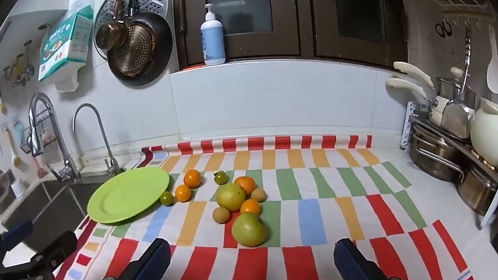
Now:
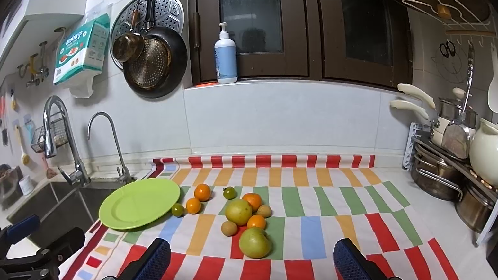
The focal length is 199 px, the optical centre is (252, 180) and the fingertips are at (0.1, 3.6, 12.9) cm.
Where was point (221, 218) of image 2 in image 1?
[212, 205]
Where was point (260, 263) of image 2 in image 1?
[256, 251]
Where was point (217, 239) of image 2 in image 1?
[209, 227]
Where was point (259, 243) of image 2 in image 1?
[254, 230]
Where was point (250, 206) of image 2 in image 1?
[242, 190]
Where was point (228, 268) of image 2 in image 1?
[221, 259]
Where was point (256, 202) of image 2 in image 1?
[249, 185]
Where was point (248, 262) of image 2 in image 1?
[243, 251]
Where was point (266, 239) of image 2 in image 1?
[261, 225]
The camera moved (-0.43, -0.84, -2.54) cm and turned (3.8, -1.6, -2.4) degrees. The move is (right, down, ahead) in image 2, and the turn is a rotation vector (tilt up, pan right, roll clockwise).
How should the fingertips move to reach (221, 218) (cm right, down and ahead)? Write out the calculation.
In image 1: (212, 205)
Lens distortion: small
Without the rotation = (212, 205) rotated by (-3.8, 1.6, 2.4) degrees = (216, 217)
Parallax in x = 216 − 221 = -5 px, too small to triangulate
Depth by eye ≈ 38.8 cm
Right of the camera ≈ -6.2 cm
Down from the camera ≈ 7.7 cm
Offset = (right, down, depth) − fingertips = (-6.2, 7.7, 38.8) − (0.1, 3.6, 12.9) = (-6.3, 4.1, 25.9) cm
Would the fingertips close on that exact spot? no
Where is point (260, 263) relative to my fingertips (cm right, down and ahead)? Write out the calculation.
In image 1: (256, 251)
Lens distortion: small
Without the rotation = (256, 251) rotated by (-3.8, 1.6, 2.4) degrees = (258, 267)
Parallax in y = 267 − 263 = 4 px, too small to triangulate
Depth by eye ≈ 28.7 cm
Right of the camera ≈ 1.3 cm
Down from the camera ≈ 12.8 cm
Offset = (right, down, depth) − fingertips = (1.3, 12.8, 28.7) − (0.1, 3.6, 12.9) = (1.2, 9.2, 15.8) cm
Would the fingertips close on that exact spot? no
